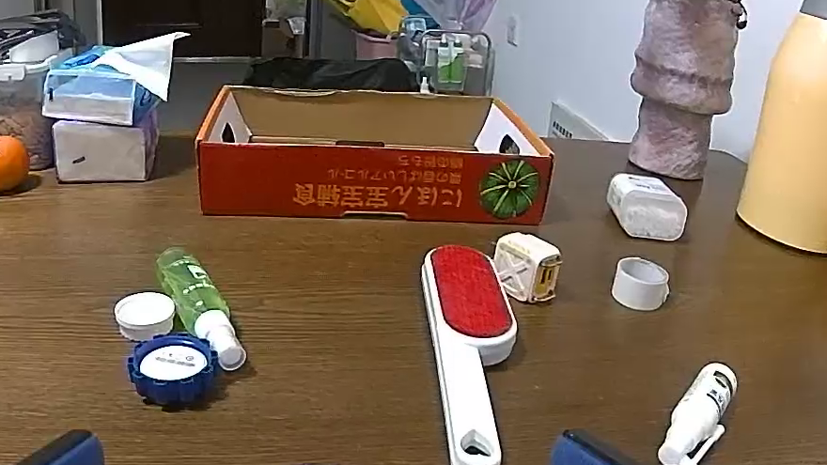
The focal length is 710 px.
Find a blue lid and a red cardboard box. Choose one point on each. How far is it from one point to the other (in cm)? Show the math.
Blue lid: at (173, 367), depth: about 39.8 cm
Red cardboard box: at (273, 151), depth: about 60.3 cm
Offset in the image plane: about 16.2 cm
Depth offset = 60.3 - 39.8 = 20.5 cm
Straight-line distance = sqrt(offset in the image plane^2 + depth offset^2) = sqrt(16.2^2 + 20.5^2) = 26.1 cm
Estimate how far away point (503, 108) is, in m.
0.768
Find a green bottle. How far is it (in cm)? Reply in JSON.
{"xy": [183, 278], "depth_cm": 46.7}
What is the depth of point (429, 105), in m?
0.811
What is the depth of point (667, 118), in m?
0.781
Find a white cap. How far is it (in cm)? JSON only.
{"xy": [215, 330], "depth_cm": 42.6}
